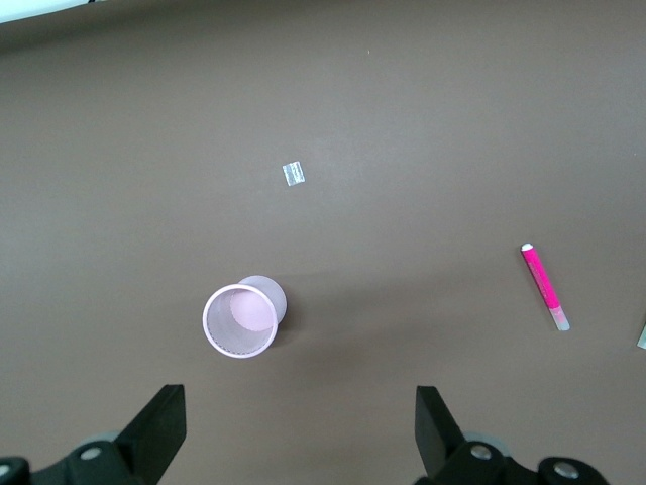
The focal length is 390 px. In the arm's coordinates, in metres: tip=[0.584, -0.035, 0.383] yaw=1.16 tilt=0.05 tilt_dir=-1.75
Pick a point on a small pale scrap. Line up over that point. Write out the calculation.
Small pale scrap: at (293, 171)
Spot straight below the gripper: (333, 263)
Error right in the picture ≈ -0.053 m
Error up in the picture ≈ 0.130 m
Picture right, in the arm's axes = (cos(yaw), sin(yaw)) = (cos(1.16), sin(1.16)) = (0.399, 0.917)
Picture up, in the arm's axes = (-sin(yaw), cos(yaw)) = (-0.917, 0.399)
Move = error right × picture right + error up × picture up = -0.053 × (0.399, 0.917) + 0.130 × (-0.917, 0.399) = (-0.140, 0.003) m
Target = tip + move = (0.584, -0.035) + (-0.140, 0.003) = (0.444, -0.032) m
Length of the move = √((-0.140)² + 0.003²) = 0.140 m
Lined up before the move (within 0.02 m)? 0.140 ≥ 0.02, so no
